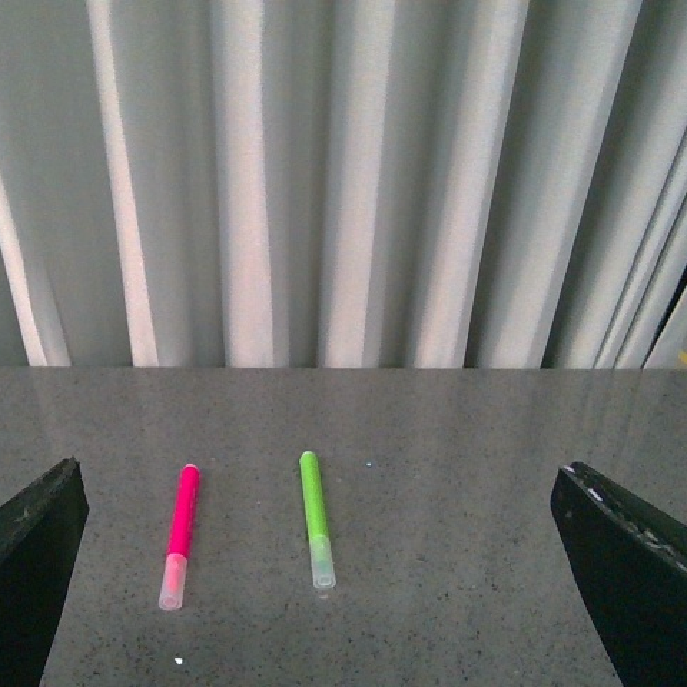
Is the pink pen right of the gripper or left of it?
left

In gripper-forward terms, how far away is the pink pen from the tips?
227 mm

